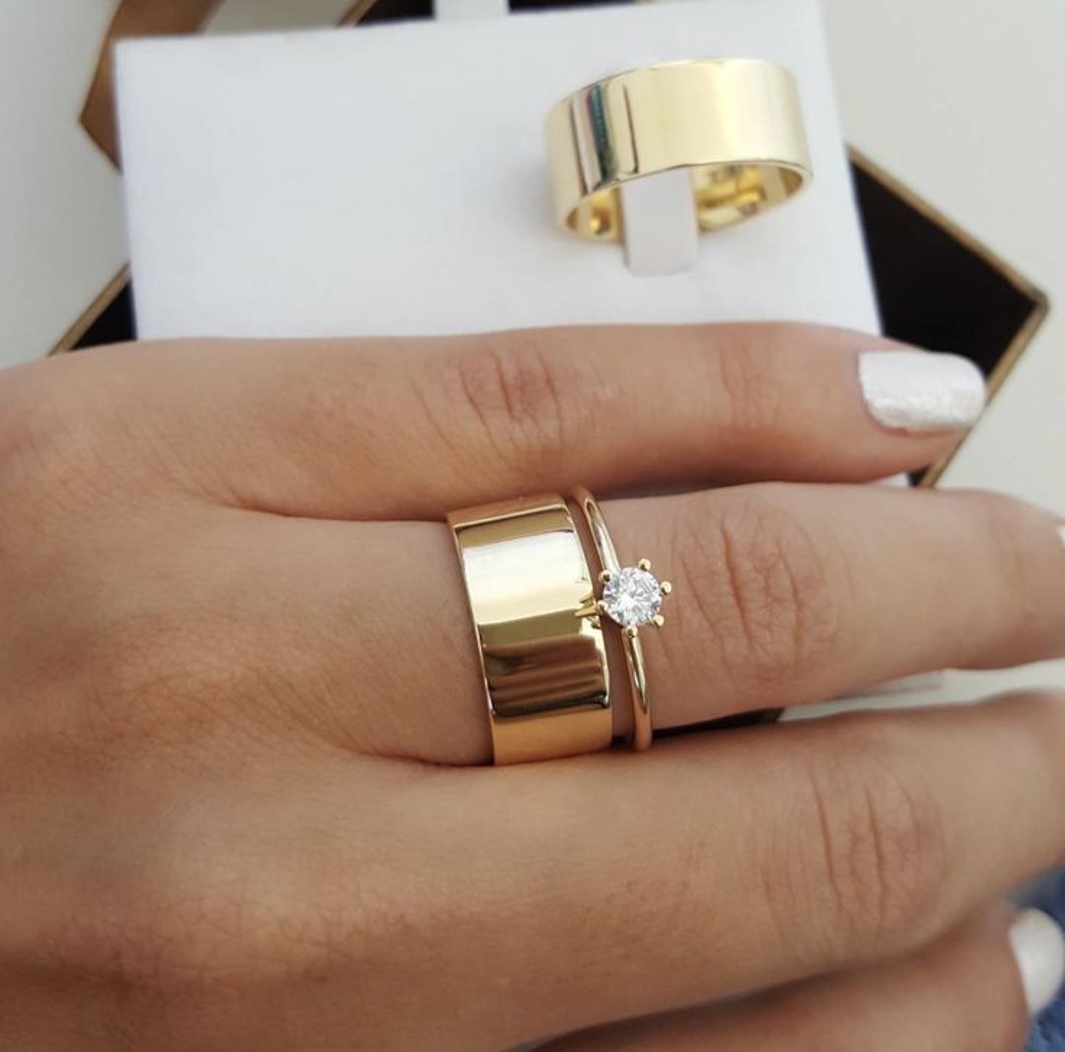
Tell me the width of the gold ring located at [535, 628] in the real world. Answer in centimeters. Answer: about 0.9 centimetres
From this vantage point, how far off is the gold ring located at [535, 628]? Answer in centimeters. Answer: about 13.1 centimetres
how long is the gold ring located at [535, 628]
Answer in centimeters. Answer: about 1.9 centimetres
